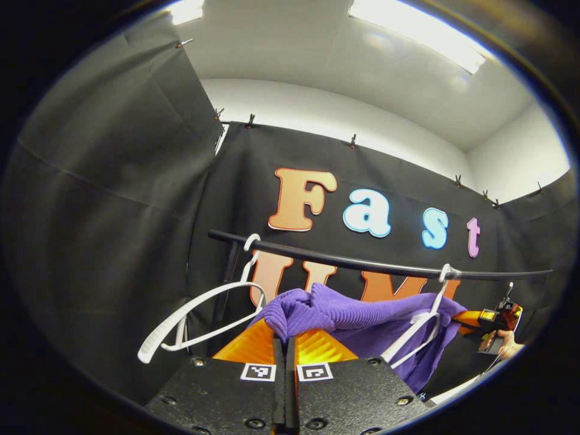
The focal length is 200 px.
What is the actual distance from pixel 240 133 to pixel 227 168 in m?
0.260

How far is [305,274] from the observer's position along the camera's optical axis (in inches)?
27.53

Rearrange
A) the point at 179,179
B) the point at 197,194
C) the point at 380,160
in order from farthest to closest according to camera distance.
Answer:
the point at 380,160
the point at 197,194
the point at 179,179

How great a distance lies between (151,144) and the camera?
0.463 m

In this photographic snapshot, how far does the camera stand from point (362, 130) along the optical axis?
102.1 cm

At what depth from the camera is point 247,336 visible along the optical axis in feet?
0.303

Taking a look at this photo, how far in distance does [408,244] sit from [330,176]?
0.483m

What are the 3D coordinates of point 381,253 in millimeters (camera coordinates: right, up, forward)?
(373, -165, 712)

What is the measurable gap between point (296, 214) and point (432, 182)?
77.9cm

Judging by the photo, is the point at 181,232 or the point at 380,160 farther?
the point at 380,160

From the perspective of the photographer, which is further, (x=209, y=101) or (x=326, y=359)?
(x=209, y=101)

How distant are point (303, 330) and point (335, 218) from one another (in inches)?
26.89

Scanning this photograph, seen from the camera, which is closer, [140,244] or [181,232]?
[140,244]

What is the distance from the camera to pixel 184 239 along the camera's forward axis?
66.2 centimetres

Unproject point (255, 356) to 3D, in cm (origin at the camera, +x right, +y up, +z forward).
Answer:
(-1.7, -8.1, 7.4)

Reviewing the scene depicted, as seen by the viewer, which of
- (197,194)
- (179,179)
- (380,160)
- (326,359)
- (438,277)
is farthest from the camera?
(380,160)

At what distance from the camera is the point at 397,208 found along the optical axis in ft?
2.557

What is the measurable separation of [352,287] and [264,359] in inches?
27.44

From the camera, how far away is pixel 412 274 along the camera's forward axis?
23.3cm

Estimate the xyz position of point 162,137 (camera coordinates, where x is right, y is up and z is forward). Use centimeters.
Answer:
(-43.4, 31.4, 50.0)

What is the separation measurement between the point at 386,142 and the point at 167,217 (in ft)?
4.008

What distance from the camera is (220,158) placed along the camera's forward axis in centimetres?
85.6

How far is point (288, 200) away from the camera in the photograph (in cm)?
77.5
